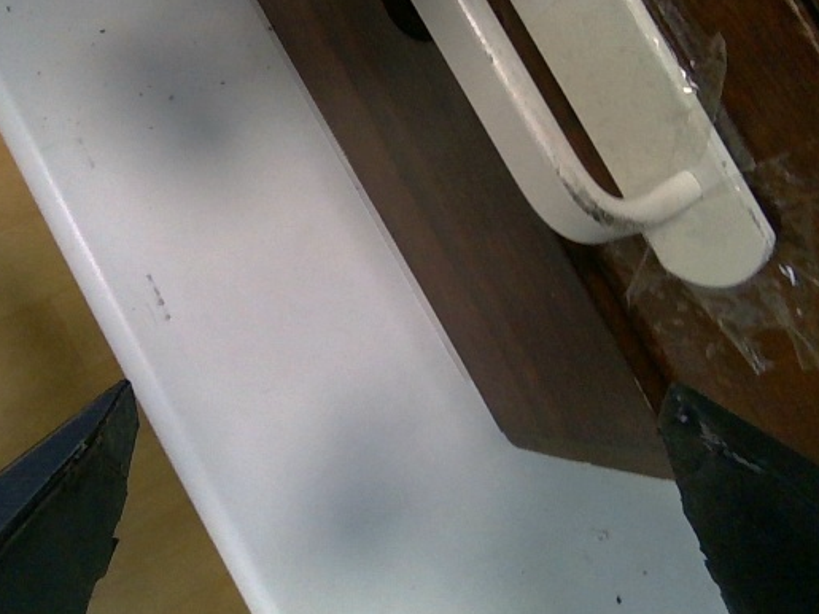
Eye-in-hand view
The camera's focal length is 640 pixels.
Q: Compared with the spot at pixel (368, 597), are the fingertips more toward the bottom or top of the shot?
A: top
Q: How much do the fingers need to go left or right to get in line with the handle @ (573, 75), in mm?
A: right 49 millimetres
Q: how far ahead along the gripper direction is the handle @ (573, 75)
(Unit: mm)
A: 76 millimetres
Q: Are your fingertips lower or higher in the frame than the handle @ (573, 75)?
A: lower
